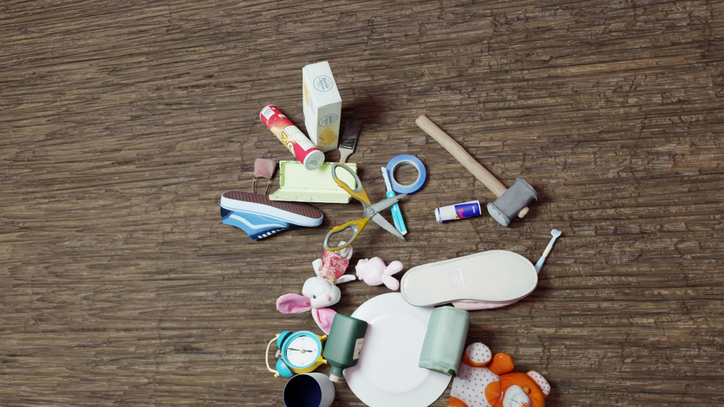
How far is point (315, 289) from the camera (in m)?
1.061
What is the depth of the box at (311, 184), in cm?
118.5
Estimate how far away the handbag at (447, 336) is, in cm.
99.8
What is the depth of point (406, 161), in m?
1.160
